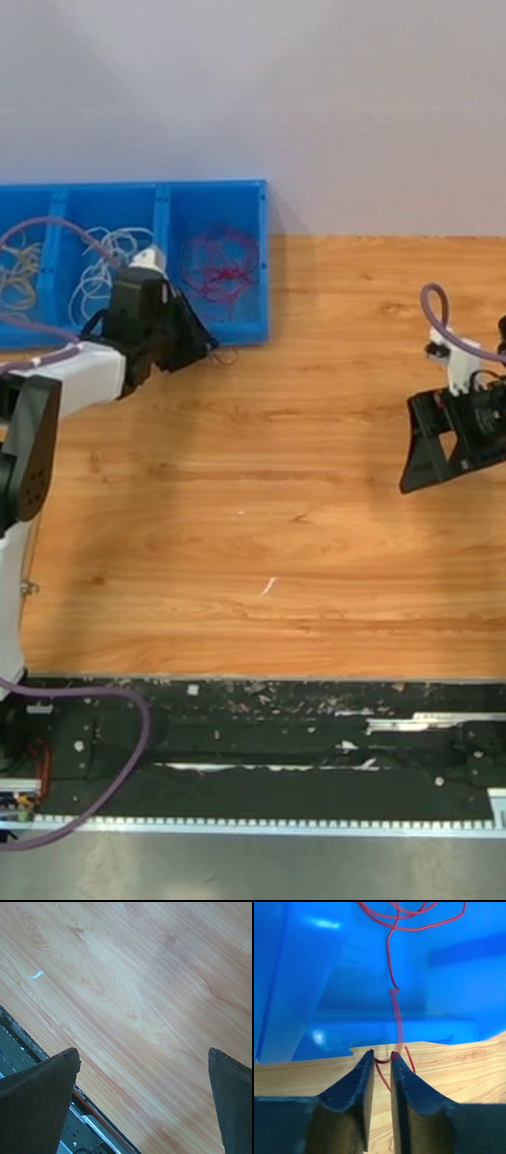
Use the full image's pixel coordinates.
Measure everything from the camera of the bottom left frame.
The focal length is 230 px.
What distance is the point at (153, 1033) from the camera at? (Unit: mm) 237
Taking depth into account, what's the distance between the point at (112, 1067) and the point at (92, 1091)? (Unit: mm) 69
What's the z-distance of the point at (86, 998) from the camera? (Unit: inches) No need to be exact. 11
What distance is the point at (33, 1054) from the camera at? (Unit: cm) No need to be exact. 40
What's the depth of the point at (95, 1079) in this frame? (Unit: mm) 323
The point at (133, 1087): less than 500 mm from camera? yes
